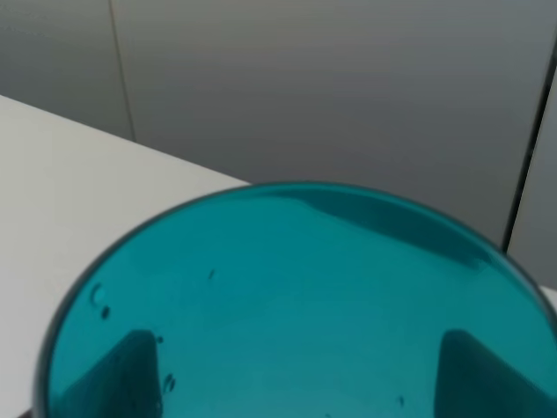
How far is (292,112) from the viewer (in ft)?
1.49

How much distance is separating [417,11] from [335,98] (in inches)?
3.62

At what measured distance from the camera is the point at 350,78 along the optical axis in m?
0.41

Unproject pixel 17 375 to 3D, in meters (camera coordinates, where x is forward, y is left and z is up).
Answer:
(0.231, 0.111, -0.071)

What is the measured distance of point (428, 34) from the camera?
369 millimetres

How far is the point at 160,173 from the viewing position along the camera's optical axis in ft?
1.18

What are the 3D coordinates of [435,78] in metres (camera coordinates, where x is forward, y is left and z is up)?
(0.384, -0.111, 0.093)

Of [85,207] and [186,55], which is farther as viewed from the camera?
[186,55]

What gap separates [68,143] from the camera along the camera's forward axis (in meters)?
0.39

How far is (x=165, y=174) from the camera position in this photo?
35.8 cm

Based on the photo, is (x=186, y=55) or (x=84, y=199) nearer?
(x=84, y=199)

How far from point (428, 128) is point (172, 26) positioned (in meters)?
0.23

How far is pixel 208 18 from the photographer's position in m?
0.43

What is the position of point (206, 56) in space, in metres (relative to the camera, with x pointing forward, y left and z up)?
(0.457, 0.061, 0.129)

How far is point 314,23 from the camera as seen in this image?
1.311 ft

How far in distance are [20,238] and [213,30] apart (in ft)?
0.75

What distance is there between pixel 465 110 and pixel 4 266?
1.027 feet

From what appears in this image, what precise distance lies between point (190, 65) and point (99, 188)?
171mm

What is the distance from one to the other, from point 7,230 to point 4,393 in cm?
11.8

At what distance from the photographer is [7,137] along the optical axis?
1.317 ft
